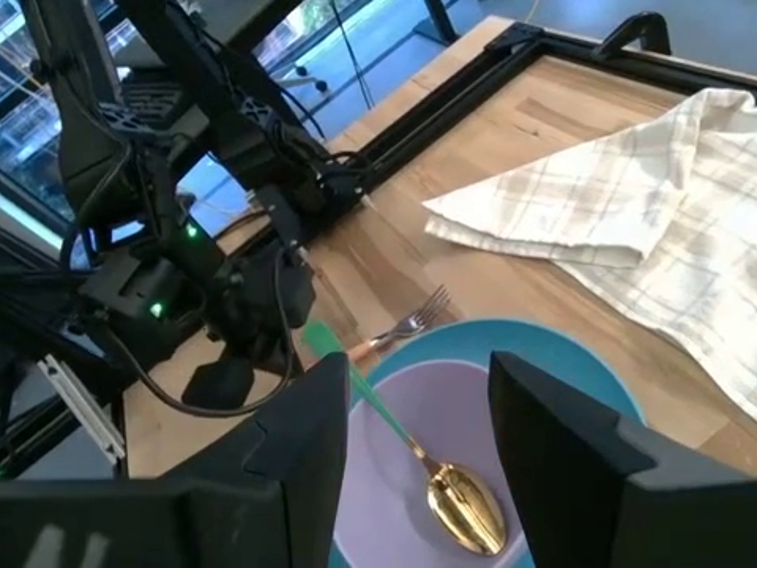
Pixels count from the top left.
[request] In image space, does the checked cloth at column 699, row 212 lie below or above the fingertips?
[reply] In the frame, the checked cloth at column 699, row 212 is above the fingertips.
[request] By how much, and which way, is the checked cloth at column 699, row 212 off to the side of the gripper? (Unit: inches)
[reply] The TCP must translate sideways to align with the checked cloth at column 699, row 212, by 10.1 inches right.
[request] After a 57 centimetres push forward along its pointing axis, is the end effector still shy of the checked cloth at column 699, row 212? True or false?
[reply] false
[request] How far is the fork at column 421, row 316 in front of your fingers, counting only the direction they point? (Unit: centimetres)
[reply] Ignoring sideways offset, the fork at column 421, row 316 is ahead of the fingertips along the tool axis by 37.3 centimetres.
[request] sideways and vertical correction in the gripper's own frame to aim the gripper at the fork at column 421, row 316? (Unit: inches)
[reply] The in-plane displacement from the gripper axis to the fork at column 421, row 316 amounts to 1.3 inches right and 6.1 inches down.
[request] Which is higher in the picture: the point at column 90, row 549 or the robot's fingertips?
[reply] In the picture, the robot's fingertips appear higher than the point at column 90, row 549.
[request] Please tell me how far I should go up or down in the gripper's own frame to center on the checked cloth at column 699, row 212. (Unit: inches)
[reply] For the arm to point straight at the checked cloth at column 699, row 212, its up/down shift in the gripper's own frame is 1.5 inches down.
